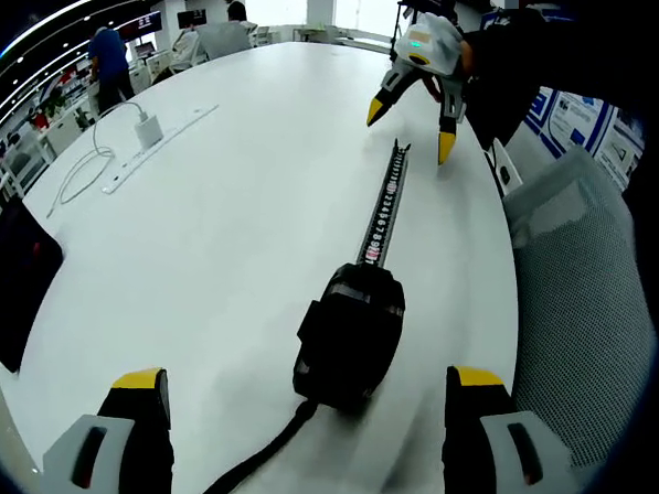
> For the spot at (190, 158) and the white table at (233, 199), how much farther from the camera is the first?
0.042 m.
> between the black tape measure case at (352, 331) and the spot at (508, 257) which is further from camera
The spot at (508, 257).
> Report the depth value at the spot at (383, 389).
0.154 m.
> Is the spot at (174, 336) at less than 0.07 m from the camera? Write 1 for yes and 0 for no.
0
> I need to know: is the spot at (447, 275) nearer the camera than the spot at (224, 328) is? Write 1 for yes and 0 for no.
0
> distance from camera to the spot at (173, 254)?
0.198 m.
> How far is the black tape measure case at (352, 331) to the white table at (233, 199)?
0.210 m.
